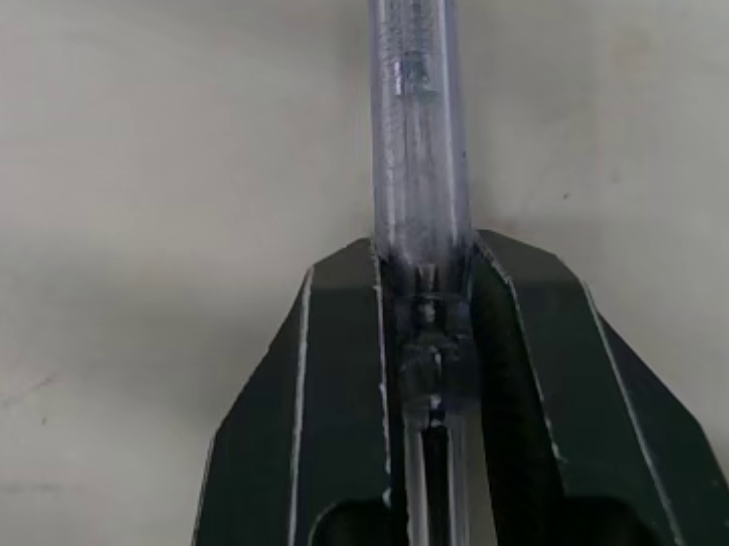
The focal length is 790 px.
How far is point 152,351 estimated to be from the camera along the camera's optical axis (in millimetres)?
101

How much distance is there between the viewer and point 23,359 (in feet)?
0.329

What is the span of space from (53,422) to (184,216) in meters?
0.031

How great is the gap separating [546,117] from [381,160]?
0.092 feet

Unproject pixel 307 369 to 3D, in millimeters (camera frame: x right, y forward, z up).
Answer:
(-5, 69, -8)

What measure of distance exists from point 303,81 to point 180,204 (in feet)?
0.082

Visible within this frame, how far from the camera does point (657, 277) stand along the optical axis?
104 mm

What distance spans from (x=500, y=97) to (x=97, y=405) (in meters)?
0.068

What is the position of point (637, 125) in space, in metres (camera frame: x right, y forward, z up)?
(0.038, 0.111, 0.021)

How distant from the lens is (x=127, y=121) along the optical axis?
0.359 feet

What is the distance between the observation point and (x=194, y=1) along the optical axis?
115 millimetres

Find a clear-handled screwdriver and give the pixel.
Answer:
[411,95]

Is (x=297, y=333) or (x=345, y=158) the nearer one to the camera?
(x=297, y=333)

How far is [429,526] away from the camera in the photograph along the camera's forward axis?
0.087 metres

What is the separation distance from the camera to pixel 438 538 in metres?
0.087

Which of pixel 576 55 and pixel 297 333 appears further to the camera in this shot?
pixel 576 55

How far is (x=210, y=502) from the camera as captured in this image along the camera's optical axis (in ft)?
0.204
